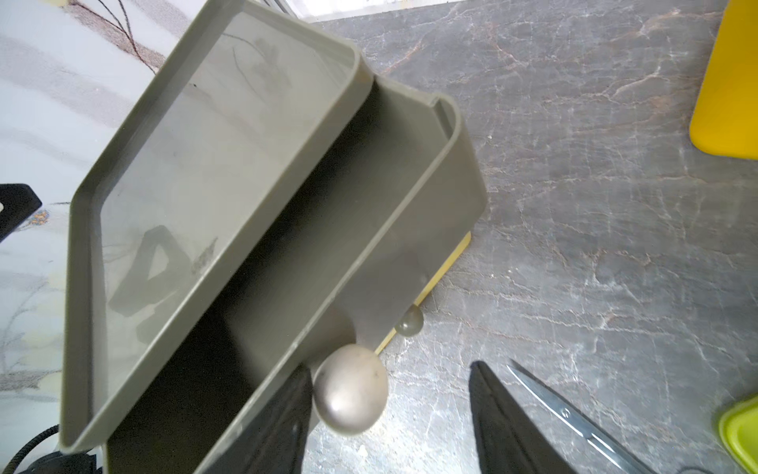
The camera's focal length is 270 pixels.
Width-wise, the drawer knob comes in at 0.025 meters.
The top drawer appears at a camera distance of 0.101 meters.
The actual distance between the top drawer @ (455, 205) and the drawer knob @ (351, 387) is close to 0.069 meters.
